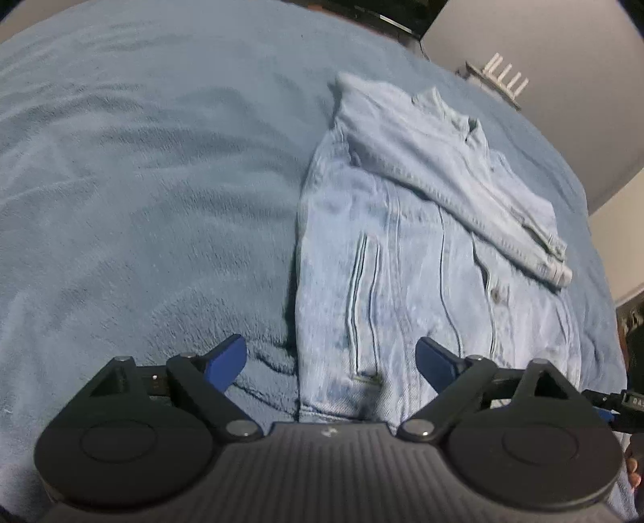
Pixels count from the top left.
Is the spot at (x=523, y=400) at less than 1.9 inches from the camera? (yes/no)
No
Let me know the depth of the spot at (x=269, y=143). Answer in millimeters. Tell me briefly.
The range from the camera to the spot at (x=269, y=143) is 288 millimeters.
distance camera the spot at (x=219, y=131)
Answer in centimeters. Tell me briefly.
The range from the camera to the spot at (x=219, y=131) is 27.1 centimeters.
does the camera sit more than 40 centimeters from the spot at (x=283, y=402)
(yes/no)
No
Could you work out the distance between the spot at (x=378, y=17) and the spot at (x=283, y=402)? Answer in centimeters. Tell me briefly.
Straight-line distance, the spot at (x=378, y=17) to the spot at (x=283, y=402): 188.7 centimeters.
